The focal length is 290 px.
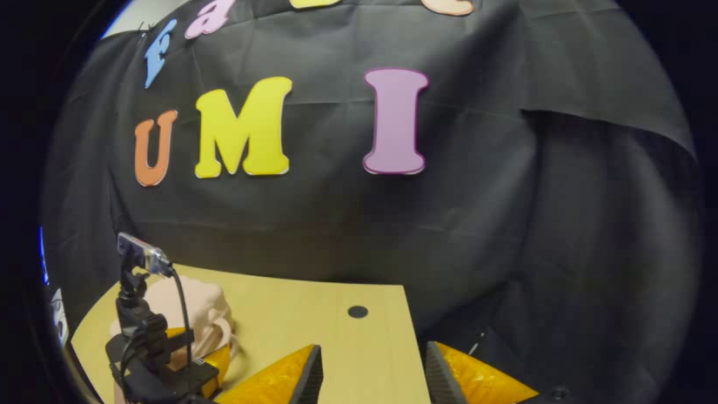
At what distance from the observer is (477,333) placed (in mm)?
908

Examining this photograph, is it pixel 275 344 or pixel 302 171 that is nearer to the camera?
pixel 275 344

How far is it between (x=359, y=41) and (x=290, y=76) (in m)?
0.227

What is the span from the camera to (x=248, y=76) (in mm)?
755

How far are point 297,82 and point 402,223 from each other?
1.836 ft

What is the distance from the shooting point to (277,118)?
779mm

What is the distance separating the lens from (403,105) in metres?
0.742

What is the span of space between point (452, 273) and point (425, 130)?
1.646 feet

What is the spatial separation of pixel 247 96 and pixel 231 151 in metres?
0.200

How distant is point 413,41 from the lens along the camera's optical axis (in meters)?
0.705

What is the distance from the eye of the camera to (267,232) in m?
0.853

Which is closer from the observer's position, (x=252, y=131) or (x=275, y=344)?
(x=275, y=344)

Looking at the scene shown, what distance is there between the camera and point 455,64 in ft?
2.336

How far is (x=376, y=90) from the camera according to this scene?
2.425 feet

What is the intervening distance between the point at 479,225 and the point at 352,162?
424mm

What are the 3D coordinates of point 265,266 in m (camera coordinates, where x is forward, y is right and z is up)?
(0.882, -0.311, -0.230)

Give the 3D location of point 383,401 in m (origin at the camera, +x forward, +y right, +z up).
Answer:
(0.410, 0.045, -0.417)

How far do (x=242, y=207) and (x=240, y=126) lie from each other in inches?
11.19

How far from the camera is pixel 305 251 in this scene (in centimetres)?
85.8

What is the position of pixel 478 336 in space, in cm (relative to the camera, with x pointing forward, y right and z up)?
(91.2, 46.3, -56.3)
